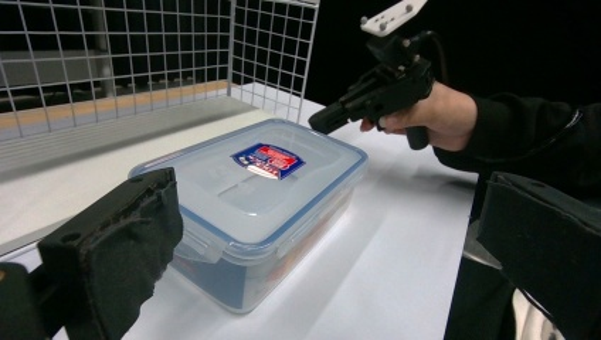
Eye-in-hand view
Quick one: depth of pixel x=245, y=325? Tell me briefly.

The distance from the camera to pixel x=245, y=325 is 0.203 m.

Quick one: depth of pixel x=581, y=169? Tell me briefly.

The distance from the camera to pixel x=581, y=169 is 0.340 m.

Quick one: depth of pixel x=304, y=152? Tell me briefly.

The distance from the camera to pixel x=304, y=152 is 0.288 m.

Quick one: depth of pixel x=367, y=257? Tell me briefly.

The distance from the camera to pixel x=367, y=257 is 0.280 m.

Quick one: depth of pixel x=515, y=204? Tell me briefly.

The distance from the camera to pixel x=515, y=204 is 0.077 m.

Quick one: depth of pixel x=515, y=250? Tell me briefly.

The distance from the camera to pixel x=515, y=250 is 0.077 m.

